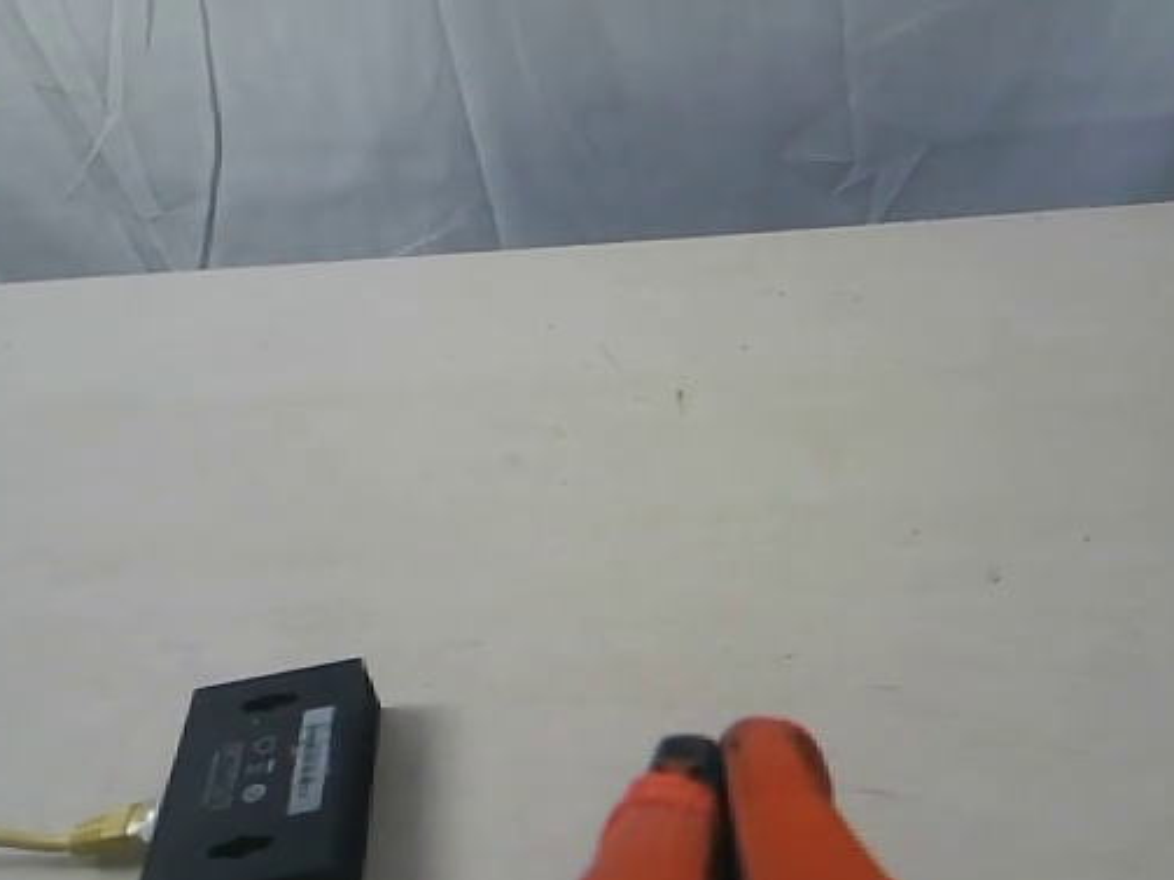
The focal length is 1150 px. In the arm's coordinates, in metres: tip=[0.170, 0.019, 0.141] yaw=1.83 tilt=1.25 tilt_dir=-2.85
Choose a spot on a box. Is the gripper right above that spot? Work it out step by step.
Box: at (264, 806)
Where the gripper would land: below the picture
Error right in the picture ≈ -0.136 m
Error up in the picture ≈ 0.128 m
Picture right, in the arm's axes = (cos(yaw), sin(yaw)) = (cos(1.83), sin(1.83)) = (-0.256, 0.967)
Picture up, in the arm's axes = (-sin(yaw), cos(yaw)) = (-0.967, -0.256)
Move = error right × picture right + error up × picture up = -0.136 × (-0.256, 0.967) + 0.128 × (-0.967, -0.256) = (-0.089, -0.164) m
Target = tip + move = (0.170, 0.019) + (-0.089, -0.164) = (0.081, -0.145) m
Distance to move = √((-0.089)² + (-0.164)²) = 0.187 m
Lined up (within 0.02 m)? 0.187 ≥ 0.02, so no
